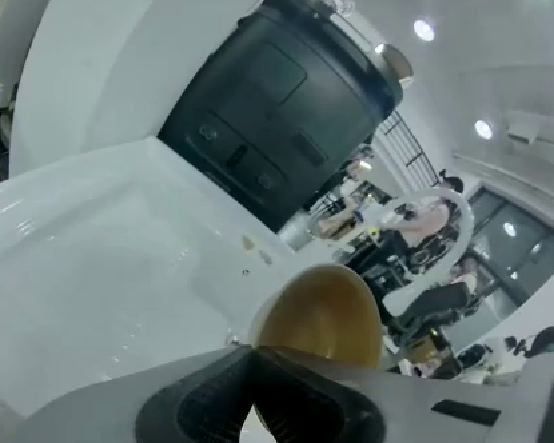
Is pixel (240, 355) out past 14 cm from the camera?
no
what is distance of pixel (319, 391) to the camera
5.7 cm
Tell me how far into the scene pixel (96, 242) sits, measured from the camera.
19.0 cm
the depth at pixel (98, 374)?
10.8 cm
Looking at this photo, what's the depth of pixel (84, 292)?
14.6 cm
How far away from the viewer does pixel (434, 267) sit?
20.6 cm
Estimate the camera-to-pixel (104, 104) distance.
20.6 cm
